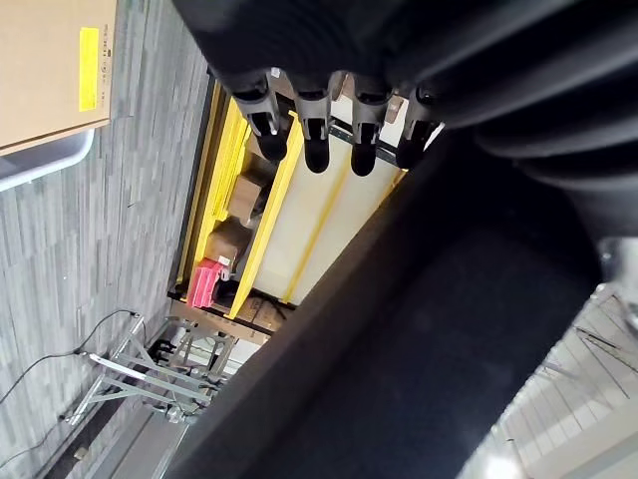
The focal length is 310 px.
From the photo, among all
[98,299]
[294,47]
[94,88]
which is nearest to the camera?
[294,47]

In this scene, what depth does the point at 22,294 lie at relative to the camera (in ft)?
3.663

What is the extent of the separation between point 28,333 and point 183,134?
1221mm

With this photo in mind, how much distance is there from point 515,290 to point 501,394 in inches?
1.32

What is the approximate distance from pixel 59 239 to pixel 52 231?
0.201 feet

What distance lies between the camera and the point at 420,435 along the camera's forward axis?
0.314ft

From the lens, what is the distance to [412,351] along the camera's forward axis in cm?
10.0

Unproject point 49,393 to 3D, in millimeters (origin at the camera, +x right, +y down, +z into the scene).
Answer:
(-1404, 677, 1531)

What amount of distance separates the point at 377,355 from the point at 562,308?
6.2 cm

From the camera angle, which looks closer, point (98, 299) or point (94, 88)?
point (94, 88)

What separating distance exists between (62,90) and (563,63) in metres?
0.504

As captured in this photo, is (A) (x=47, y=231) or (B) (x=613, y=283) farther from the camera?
(A) (x=47, y=231)

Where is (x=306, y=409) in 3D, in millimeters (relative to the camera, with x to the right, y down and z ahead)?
(-7, 48, 99)

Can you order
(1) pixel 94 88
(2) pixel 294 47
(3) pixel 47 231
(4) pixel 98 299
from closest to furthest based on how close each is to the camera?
(2) pixel 294 47 < (1) pixel 94 88 < (3) pixel 47 231 < (4) pixel 98 299

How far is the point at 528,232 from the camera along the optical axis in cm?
10.6

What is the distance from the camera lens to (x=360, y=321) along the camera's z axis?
0.338ft

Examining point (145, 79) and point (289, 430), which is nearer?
point (289, 430)

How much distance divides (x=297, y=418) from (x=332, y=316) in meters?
0.034

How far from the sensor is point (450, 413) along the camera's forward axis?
0.097 metres

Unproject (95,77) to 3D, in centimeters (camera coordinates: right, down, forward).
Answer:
(-31.3, -24.5, 40.9)

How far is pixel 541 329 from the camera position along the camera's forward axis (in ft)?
0.328

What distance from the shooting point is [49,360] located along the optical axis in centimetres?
142.9

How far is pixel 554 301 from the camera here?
101 millimetres
